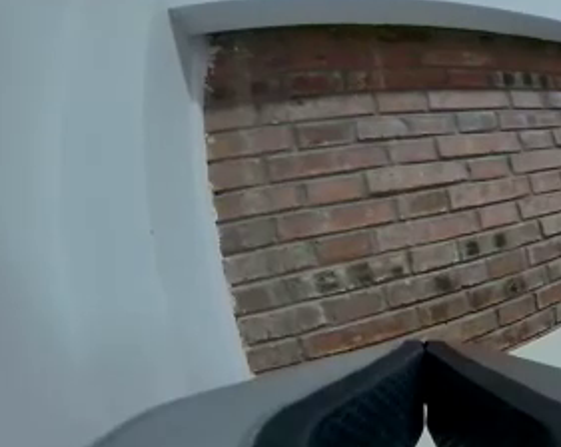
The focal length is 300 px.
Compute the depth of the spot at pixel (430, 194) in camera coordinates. Roughly 58.0 cm
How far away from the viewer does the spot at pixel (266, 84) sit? Roughly 62.5 cm
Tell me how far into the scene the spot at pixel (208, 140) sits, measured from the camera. Roughly 63.2 cm
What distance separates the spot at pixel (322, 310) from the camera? Roughly 59.7 cm
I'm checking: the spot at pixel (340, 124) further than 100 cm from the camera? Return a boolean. False
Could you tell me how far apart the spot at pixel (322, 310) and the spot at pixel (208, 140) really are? Roughly 40.1 cm
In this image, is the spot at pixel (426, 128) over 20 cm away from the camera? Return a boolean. True
